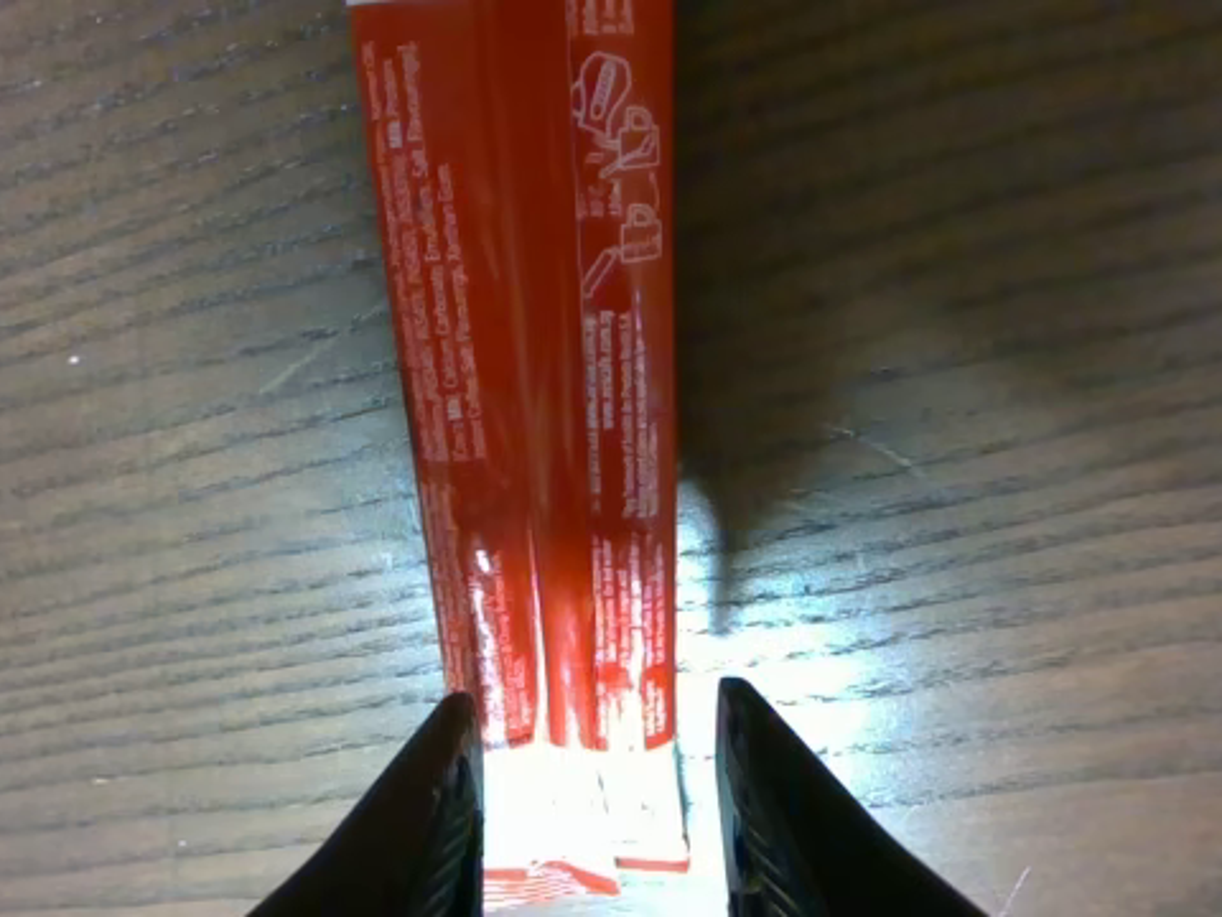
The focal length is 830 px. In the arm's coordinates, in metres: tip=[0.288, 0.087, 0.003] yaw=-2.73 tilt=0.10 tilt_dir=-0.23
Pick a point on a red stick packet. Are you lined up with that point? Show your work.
Red stick packet: pixel (515, 87)
Going straight down, the gripper lands at: (582, 705)
Offset right in the image ≈ -0.006 m
Offset up in the image ≈ 0.071 m
Image right, in the arm's axes = (cos(yaw), sin(yaw)) = (cos(-2.73), sin(-2.73)) = (-0.916, -0.400)
Image up, in the arm's axes = (-sin(yaw), cos(yaw)) = (0.400, -0.916)
Move = offset right × image right + offset up × image up = -0.006 × (-0.916, -0.400) + 0.071 × (0.400, -0.916) = (0.034, -0.063) m
Target = tip + move = (0.288, 0.087) + (0.034, -0.063) = (0.322, 0.024) m
Length of the move = √(0.034² + (-0.063)²) = 0.072 m
Lined up (within 0.02 m)? 0.072 ≥ 0.02, so no
